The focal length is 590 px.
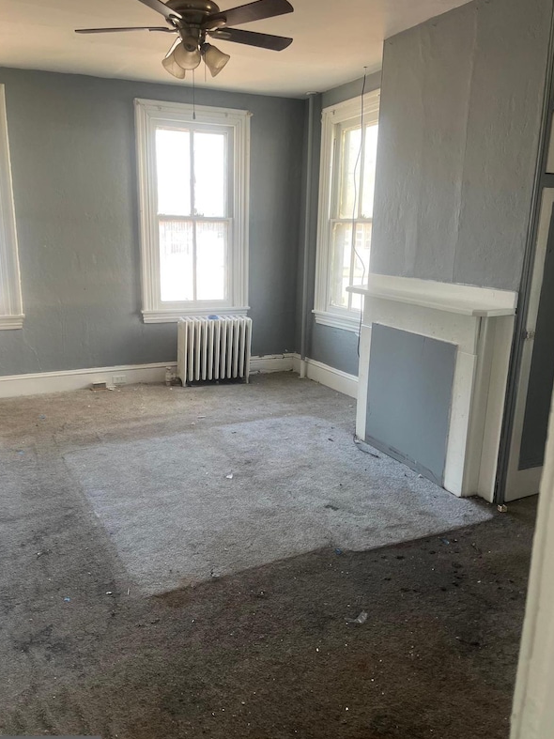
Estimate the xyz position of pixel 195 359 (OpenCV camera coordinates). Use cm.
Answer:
(-75, -9, 539)

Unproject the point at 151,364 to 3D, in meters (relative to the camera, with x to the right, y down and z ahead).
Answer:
(-1.18, -0.04, 5.49)

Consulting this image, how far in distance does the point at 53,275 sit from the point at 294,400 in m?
2.30

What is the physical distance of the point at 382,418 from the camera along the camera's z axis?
12.6 feet

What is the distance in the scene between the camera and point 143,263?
17.2 feet

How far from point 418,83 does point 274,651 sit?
312cm

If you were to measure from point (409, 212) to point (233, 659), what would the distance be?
269cm

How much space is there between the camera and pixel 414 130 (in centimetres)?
351

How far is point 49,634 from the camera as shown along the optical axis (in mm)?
2117

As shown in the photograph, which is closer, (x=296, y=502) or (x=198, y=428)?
(x=296, y=502)

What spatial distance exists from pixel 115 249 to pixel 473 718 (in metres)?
4.44

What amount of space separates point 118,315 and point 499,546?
375 cm

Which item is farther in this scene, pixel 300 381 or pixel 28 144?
pixel 300 381

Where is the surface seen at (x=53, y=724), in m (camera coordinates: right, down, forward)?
(-0.66, 1.06, 1.73)

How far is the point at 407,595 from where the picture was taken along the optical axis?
239 cm

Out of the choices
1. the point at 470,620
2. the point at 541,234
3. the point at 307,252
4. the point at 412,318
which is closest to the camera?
the point at 470,620

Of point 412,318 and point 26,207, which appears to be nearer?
point 412,318

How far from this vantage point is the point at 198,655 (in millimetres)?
2034

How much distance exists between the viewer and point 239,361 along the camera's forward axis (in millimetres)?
5596

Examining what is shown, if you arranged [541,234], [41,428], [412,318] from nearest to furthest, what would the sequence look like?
[541,234] → [412,318] → [41,428]

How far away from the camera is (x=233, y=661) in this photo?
2013 mm

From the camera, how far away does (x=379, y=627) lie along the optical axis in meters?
2.20

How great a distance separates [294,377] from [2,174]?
10.1ft
